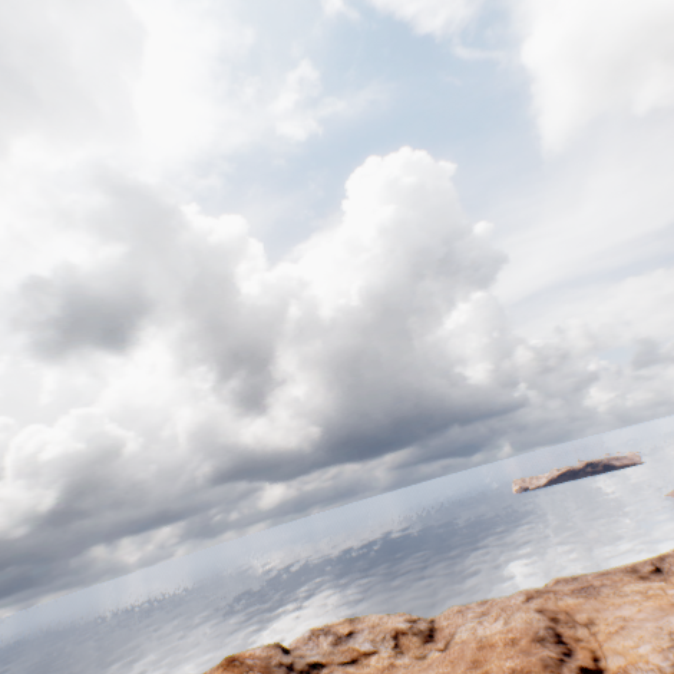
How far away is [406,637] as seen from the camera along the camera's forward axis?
38.3 meters

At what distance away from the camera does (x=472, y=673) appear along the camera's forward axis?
28132mm

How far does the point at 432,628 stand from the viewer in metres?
40.1

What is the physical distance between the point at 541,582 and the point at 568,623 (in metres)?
48.9

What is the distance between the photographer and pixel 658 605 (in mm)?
36366

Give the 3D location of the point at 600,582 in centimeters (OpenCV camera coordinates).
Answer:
(2511, 2390, 4532)

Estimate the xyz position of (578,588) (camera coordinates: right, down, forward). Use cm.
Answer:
(2188, 2323, 4294)

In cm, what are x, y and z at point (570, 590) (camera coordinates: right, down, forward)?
(2097, 2322, 4265)

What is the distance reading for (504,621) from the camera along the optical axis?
122 feet

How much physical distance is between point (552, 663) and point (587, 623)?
36.2ft

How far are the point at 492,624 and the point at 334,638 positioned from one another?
12842 mm

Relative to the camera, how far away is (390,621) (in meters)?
41.2

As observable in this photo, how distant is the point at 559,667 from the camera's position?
88.8 feet

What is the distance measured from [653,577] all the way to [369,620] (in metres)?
29.3

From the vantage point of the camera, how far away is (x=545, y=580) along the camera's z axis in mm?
78790

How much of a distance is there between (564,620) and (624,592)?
331 inches

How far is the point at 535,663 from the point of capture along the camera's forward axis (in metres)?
27.1

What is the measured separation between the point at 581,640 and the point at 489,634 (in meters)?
6.16
